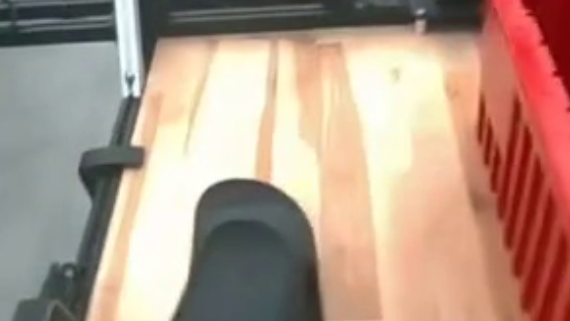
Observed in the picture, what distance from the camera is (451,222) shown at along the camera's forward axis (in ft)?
1.760

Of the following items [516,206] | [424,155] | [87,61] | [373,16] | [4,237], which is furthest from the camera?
[87,61]

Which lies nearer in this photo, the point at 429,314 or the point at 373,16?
the point at 429,314

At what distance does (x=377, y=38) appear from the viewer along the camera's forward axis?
0.750 metres

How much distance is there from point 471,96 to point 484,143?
0.324ft

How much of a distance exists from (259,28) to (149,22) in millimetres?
125

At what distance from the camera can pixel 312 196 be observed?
22.75 inches

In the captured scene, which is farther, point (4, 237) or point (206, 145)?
point (4, 237)

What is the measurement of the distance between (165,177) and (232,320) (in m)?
0.246

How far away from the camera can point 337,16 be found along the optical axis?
77.0 centimetres

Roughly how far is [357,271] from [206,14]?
0.415 metres

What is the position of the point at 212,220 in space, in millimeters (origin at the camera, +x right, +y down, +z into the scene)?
(-53, 45, 479)

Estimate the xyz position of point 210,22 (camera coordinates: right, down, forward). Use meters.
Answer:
(-0.085, -0.160, 0.785)

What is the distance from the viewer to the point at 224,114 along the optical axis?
2.218ft

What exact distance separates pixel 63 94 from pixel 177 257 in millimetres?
1946

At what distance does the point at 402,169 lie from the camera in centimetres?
59.1

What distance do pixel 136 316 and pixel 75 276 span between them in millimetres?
67

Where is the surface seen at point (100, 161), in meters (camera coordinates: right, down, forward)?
(-0.174, 0.003, 0.629)

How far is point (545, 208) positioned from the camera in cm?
36.5

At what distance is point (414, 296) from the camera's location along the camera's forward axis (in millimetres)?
486

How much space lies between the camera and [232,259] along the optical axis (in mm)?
421

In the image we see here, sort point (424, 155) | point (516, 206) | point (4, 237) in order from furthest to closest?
point (4, 237)
point (424, 155)
point (516, 206)

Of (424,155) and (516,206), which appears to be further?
(424,155)
